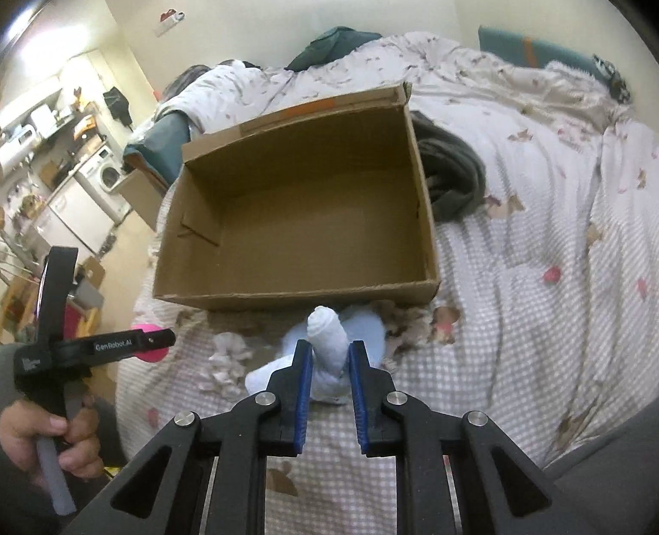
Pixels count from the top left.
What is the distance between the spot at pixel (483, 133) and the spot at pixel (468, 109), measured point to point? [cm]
16.5

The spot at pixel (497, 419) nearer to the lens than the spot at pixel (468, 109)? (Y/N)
Y

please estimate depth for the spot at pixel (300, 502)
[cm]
15.2

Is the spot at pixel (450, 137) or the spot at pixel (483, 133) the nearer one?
spot at pixel (450, 137)

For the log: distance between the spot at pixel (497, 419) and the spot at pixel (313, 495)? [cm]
16.1

